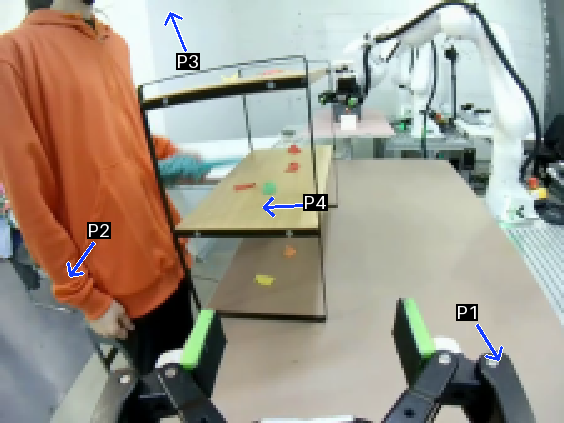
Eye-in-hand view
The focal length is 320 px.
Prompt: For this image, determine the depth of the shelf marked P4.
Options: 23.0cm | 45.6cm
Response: 45.6cm

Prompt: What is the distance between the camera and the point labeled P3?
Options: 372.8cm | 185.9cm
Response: 185.9cm

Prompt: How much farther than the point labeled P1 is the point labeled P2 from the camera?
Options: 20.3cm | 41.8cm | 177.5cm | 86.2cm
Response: 41.8cm

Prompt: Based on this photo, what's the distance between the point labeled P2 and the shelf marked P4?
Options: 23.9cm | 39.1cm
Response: 39.1cm

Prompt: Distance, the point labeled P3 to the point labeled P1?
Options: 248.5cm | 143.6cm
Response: 248.5cm

